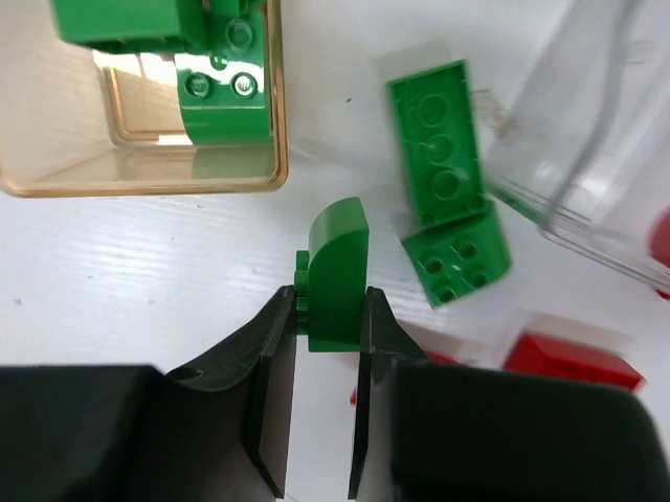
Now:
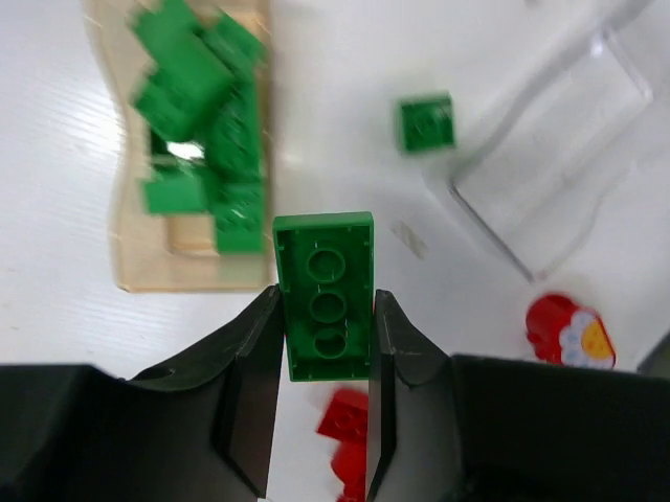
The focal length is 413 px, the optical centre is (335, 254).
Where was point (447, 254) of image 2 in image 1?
[550, 140]
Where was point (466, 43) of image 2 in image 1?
out of view
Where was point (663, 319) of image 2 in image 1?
out of view
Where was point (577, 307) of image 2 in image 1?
out of view
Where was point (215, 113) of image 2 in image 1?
out of view
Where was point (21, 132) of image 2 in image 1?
out of view
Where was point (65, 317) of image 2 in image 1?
out of view
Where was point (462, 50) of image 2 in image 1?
out of view
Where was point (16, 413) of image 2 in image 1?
on the gripper
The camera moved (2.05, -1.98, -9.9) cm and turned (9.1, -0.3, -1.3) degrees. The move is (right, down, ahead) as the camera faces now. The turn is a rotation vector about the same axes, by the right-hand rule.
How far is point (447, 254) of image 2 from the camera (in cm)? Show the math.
In image 1: (550, 140)
Lens distortion: small
With the camera's turn undone = (550, 140) rotated by (-9.1, 0.3, 1.3) degrees = (548, 213)
Shift in x = 548 - 447 = 101 px
Pixels from centre = 548 - 335 = 213 px
Depth = (focal length × move right - pixels from centre × move ahead) / shift = (413 × 2.05 - 213 × (-9.9)) / 101 = (846.65 - (-2108.7)) / 101 = 2955.35 / 101 = 29.3 cm
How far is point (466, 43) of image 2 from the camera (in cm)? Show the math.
In image 1: out of view, so can't triangulate
Estimated depth ≈ 25.7 cm
